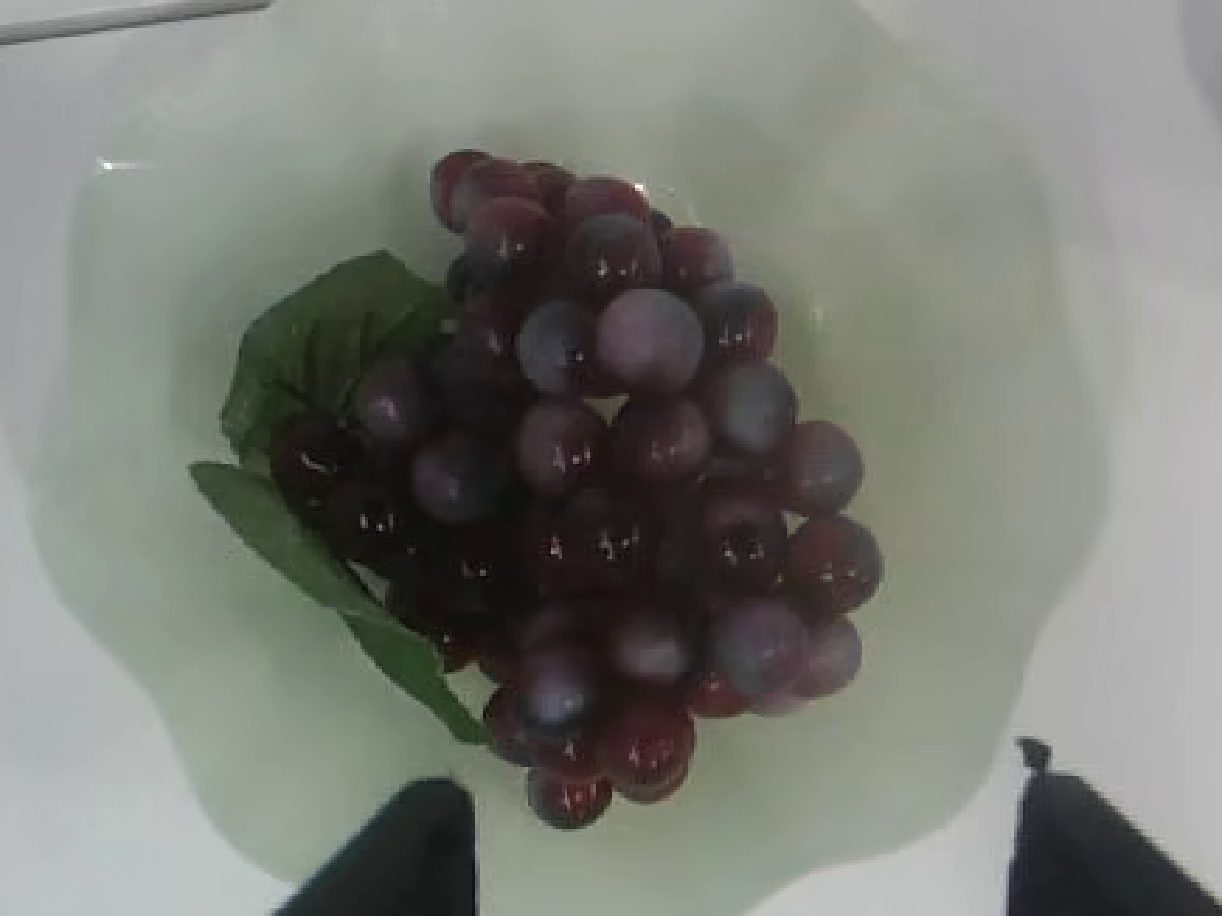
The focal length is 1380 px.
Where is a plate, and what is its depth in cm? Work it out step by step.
Pixel: (678, 54)
Edges: (69, 339), (1096, 519)
Apparent size = √((1096 − 69)² + (519 − 339)²) = 1043 px
Physical size ≈ 21.4 cm
Depth = focal length × physical size / apparent size = 1380 × 21.4 / 1043 = 28.3 cm
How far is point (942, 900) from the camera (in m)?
0.340
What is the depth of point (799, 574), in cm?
27.8
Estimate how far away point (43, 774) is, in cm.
31.4
